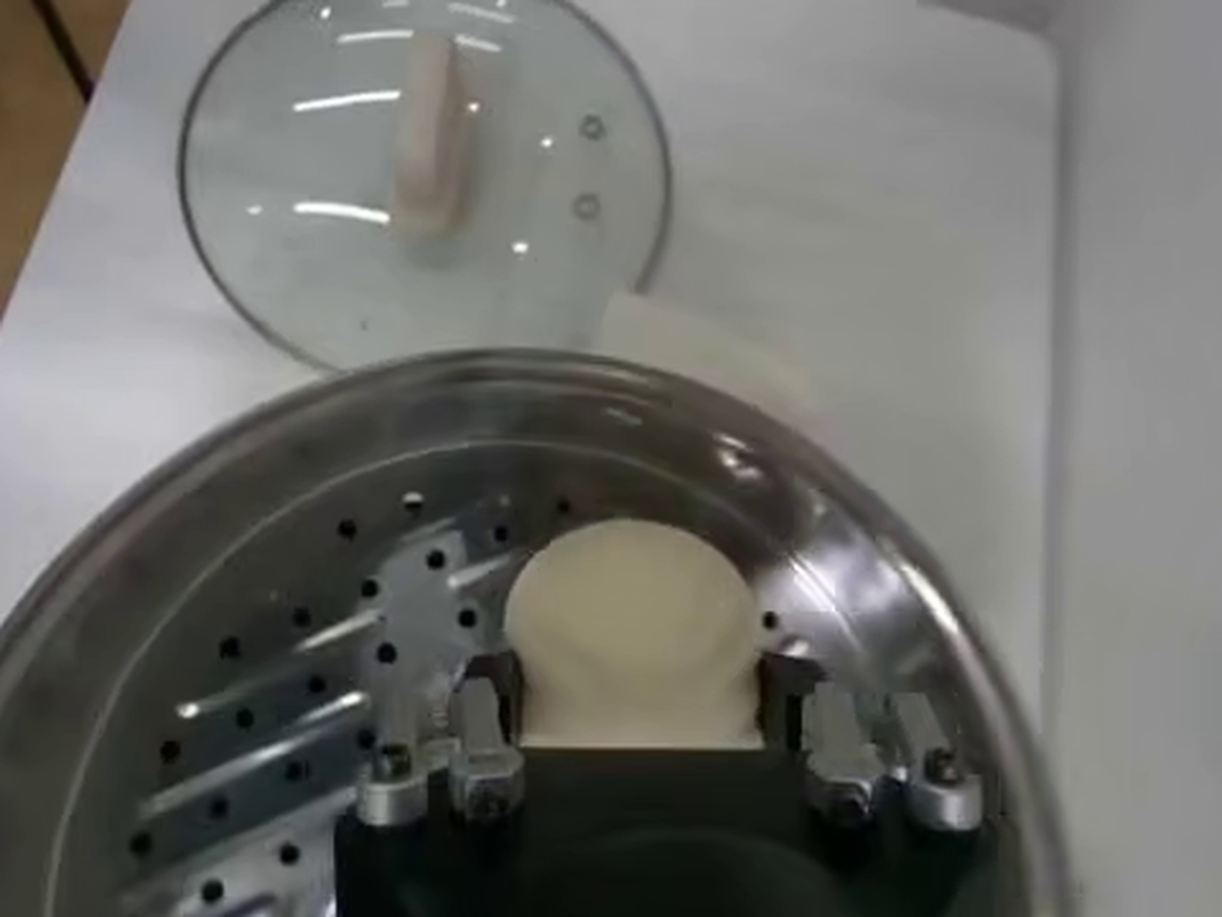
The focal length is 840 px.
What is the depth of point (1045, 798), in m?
0.224
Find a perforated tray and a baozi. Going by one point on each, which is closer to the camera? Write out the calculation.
Perforated tray: at (299, 689), depth: about 27.7 cm
Baozi: at (625, 632), depth: about 21.8 cm
Comparison: 21.8 < 27.7
Closer to the camera: baozi
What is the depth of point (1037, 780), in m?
0.225
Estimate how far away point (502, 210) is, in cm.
48.9
